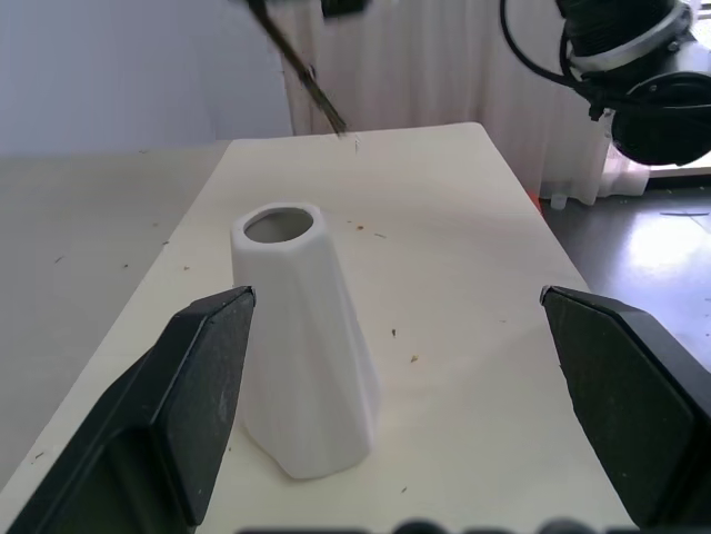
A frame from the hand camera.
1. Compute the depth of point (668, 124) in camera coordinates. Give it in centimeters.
29.1
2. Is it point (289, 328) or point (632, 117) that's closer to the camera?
point (289, 328)
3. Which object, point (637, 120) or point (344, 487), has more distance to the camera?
point (637, 120)
